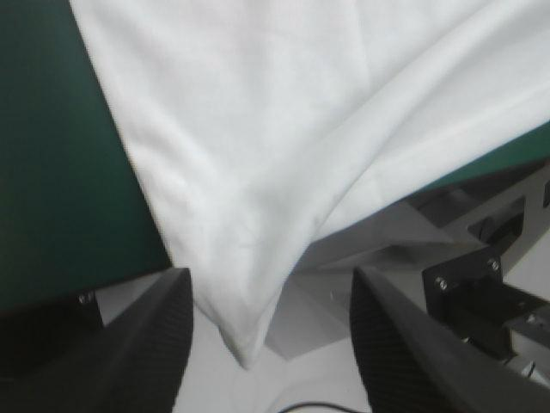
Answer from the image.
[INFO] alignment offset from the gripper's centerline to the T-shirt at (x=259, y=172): 0.007 m to the left; 0.004 m up.
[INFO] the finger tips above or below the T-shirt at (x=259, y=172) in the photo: Below.
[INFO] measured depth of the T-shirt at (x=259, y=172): 0.208 m.
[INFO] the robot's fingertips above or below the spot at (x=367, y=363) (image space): Above.
